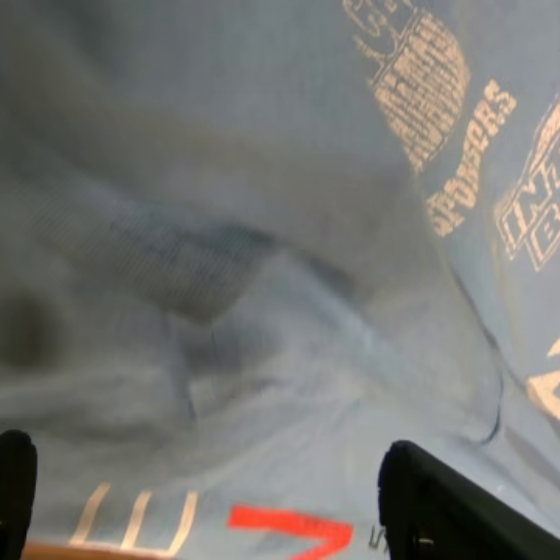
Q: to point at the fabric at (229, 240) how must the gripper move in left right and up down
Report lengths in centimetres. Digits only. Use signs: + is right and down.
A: 0.5, -2.7
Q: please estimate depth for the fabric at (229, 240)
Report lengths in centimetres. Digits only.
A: 12.2
